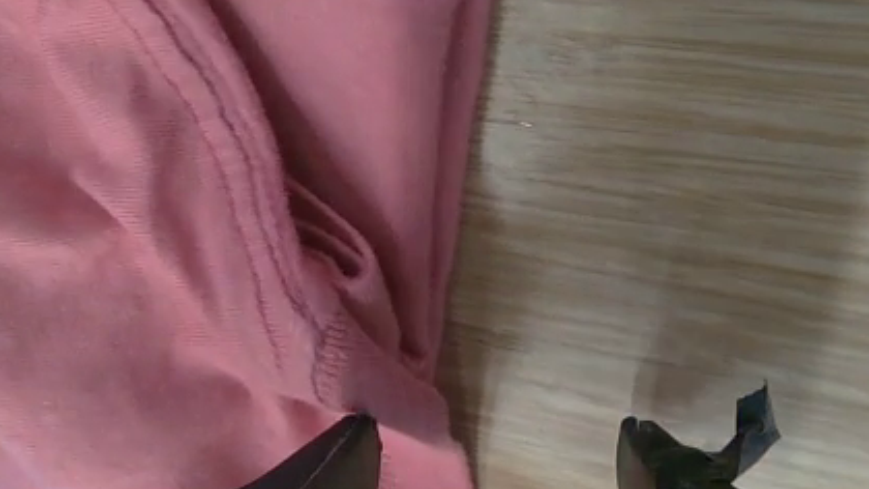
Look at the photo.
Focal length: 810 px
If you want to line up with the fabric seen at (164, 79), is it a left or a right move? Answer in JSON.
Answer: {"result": "left"}
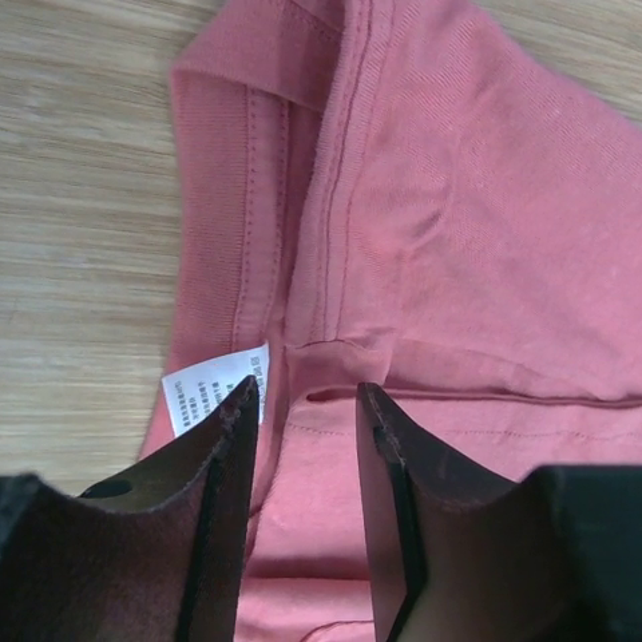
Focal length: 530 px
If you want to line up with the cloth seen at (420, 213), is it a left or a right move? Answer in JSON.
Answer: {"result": "right"}
